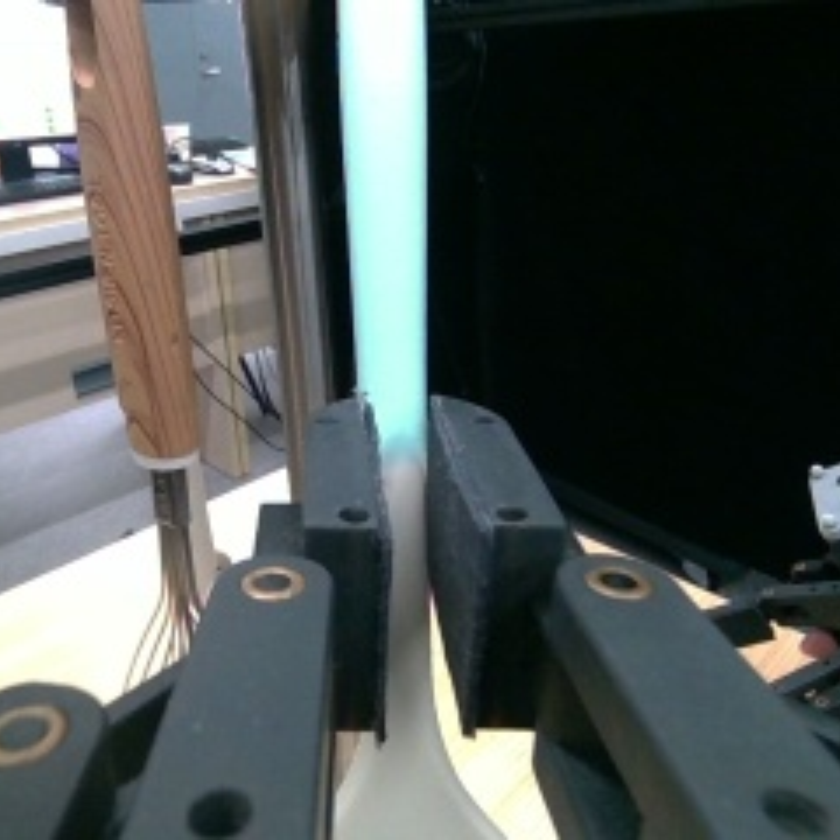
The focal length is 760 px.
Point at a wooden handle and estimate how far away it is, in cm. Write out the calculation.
Position in the image: (120, 131)
Edges: (93, 234), (173, 223)
Apparent size = √((173 − 93)² + (234 − 223)²) = 81 px
Real size ≈ 1.8 cm
Depth = focal length × real size ÷ apparent size = 760 × 1.8 ÷ 81 = 16.9 cm
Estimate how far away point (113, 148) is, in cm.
16.1
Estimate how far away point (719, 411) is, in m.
1.259
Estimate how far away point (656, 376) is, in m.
1.341
